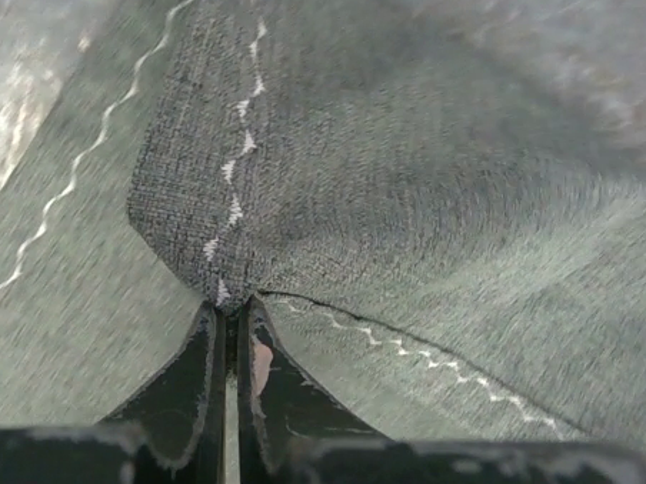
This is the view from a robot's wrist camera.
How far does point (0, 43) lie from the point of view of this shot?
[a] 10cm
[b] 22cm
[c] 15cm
b
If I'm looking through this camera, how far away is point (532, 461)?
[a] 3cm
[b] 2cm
a
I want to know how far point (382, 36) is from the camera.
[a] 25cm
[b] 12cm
a
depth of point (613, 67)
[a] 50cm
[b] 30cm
b
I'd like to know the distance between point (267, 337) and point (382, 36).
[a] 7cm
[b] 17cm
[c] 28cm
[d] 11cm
b
